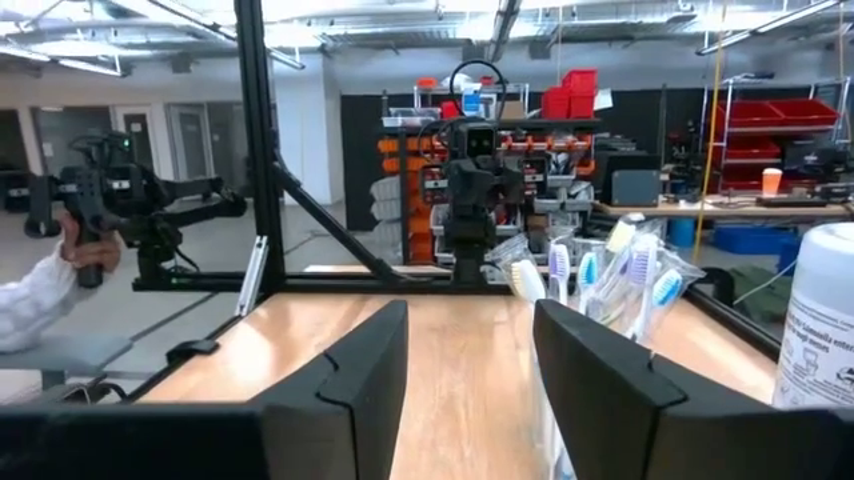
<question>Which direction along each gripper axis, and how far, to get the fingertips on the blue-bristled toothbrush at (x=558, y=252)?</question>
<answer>0.098 metres right, then 0.081 metres down, then 0.242 metres forward</answer>
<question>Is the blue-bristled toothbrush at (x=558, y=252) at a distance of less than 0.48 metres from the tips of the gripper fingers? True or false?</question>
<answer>True</answer>
